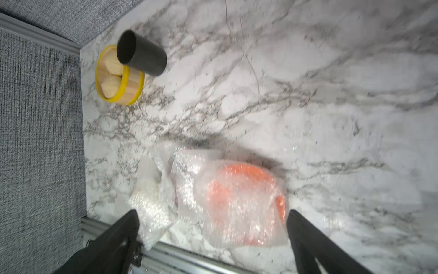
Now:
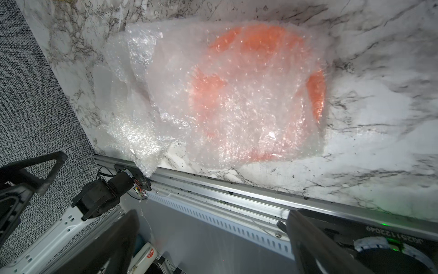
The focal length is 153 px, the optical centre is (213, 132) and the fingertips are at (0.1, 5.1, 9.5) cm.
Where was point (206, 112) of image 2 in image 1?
[217, 206]
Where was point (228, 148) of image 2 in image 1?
[229, 233]
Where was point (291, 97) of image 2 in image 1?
[267, 207]
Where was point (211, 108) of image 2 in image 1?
[221, 204]
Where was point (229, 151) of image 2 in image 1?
[229, 235]
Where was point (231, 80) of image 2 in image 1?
[235, 191]
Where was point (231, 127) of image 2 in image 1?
[233, 218]
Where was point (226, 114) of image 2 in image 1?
[232, 210]
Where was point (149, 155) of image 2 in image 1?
[159, 229]
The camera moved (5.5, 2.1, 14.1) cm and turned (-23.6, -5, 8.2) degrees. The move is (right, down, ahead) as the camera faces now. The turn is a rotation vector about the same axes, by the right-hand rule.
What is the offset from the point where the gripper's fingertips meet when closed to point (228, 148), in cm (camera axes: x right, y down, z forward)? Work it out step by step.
Match in image 1: (229, 233)
Lens distortion: small
With the camera's turn undone = (229, 233) rotated by (23.6, 5, -8.2) degrees = (248, 156)
Shift in x = 248 - 228 = 20 px
Pixels from centre = 248 - 213 = 35 px
Depth = (focal length * move right - pixels from centre * move ahead) / shift = (153 * 5.5 - 35 * 14.1) / 20 = (841.5 - 493.5) / 20 = 348 / 20 = 17.4 cm
Right of the camera = (x - centre x) * depth / focal length = (228 - 213) * 17.4 / 153 = 1.7 cm
Down from the camera = (y - centre y) * depth / focal length = (148 - 132) * 17.4 / 153 = 1.8 cm
Offset = (right, down, depth) - fingertips = (1.7, 1.8, 17.4) - (0.1, 5.1, 9.5) = (1.6, -3.3, 7.9) cm
Between the fingers? no
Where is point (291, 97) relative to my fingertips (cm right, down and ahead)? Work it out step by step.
Match in image 1: (267, 207)
Lens distortion: small, but non-square pixels can throw off triangulation
Depth ~ 14.8 cm
Right of the camera ~ 7.5 cm
Down from the camera ~ -3.2 cm
Offset = (right, down, depth) - fingertips = (7.5, -3.2, 14.8) - (0.1, 5.1, 9.5) = (7.4, -8.3, 5.3) cm
Between the fingers? no
